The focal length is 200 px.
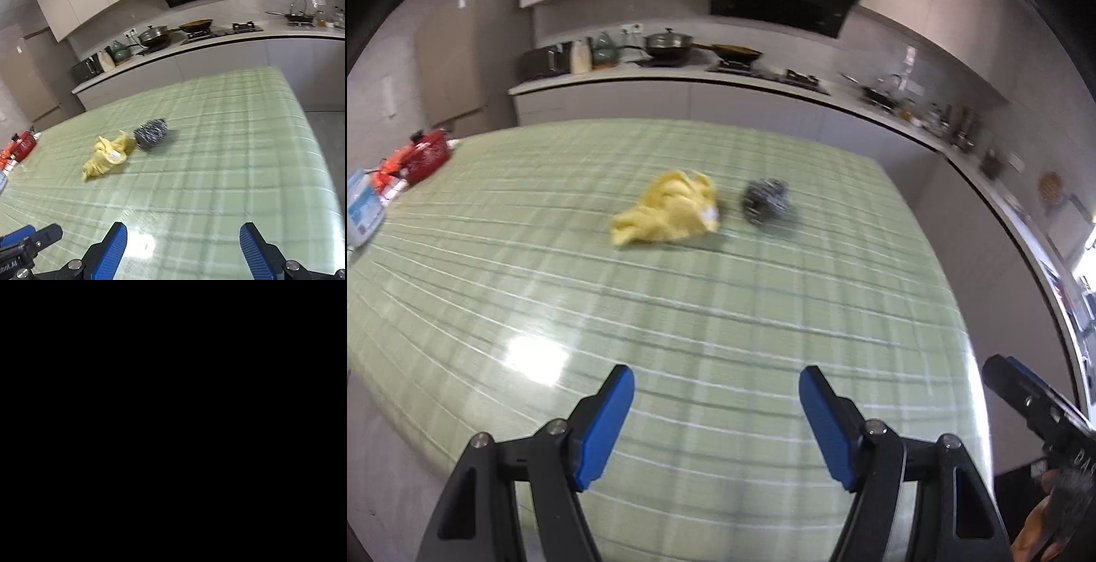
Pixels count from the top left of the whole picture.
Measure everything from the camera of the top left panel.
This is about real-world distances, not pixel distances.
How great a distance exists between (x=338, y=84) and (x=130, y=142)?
1810 mm

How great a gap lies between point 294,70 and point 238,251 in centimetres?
164.2

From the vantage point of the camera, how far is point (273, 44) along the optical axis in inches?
49.26

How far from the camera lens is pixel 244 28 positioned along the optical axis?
141.1cm

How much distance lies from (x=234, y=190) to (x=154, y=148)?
18.2cm

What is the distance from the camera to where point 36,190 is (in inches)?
17.58

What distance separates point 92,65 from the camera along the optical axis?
74.87 inches

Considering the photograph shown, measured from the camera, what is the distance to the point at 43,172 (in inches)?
20.07

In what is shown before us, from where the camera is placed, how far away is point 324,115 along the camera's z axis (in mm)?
1421

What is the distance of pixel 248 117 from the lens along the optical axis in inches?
13.54

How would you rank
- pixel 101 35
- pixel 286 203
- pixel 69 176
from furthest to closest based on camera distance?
pixel 101 35 > pixel 69 176 > pixel 286 203

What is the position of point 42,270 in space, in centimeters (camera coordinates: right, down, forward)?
(-23.5, 21.1, 22.8)

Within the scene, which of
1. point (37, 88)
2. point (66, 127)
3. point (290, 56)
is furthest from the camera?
point (37, 88)

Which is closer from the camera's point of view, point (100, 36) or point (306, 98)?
point (306, 98)

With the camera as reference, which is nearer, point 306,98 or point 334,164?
point 334,164

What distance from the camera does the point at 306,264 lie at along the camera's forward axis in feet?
0.419

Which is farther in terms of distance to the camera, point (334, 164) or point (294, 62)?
point (294, 62)

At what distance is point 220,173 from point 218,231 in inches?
3.46

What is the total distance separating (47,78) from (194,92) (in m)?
2.013

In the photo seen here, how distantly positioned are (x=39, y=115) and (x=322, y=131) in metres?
3.046

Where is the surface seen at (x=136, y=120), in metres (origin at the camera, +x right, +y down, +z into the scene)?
(-0.093, -0.052, 0.500)

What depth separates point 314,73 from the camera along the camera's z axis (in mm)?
1265

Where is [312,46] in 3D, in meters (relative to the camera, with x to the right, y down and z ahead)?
(1.062, -0.806, 1.129)
